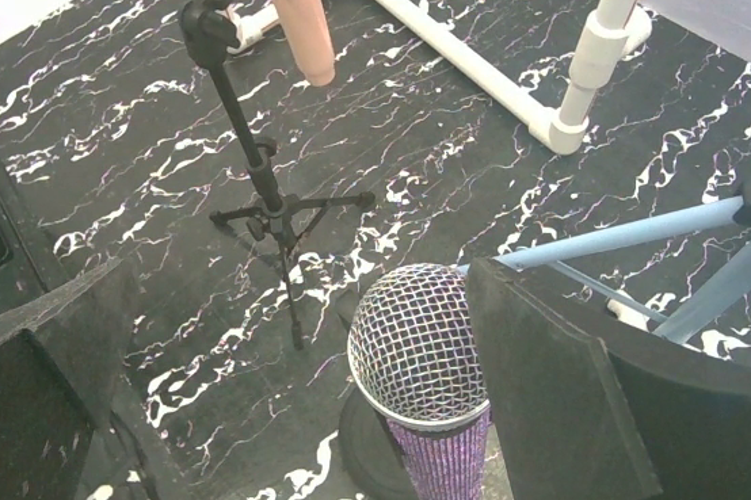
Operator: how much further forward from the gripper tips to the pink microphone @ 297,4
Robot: About 25.9 cm along the axis.
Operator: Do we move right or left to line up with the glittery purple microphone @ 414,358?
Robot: Right!
